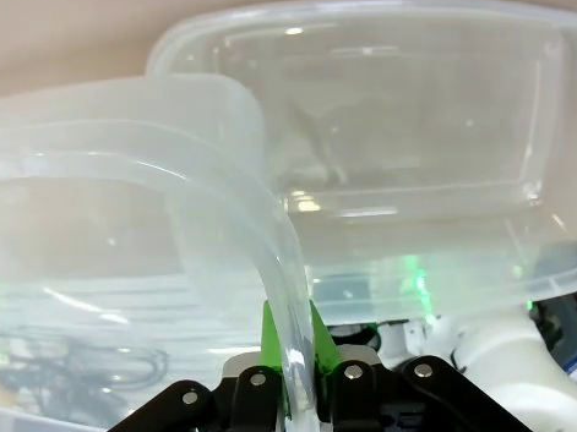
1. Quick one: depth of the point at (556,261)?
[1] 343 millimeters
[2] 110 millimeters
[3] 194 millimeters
1
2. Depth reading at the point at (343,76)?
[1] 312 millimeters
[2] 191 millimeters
1
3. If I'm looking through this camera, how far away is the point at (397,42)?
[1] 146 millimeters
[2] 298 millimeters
2
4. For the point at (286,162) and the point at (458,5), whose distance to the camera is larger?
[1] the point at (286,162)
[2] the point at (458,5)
1
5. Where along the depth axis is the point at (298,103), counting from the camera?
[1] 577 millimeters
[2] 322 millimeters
2
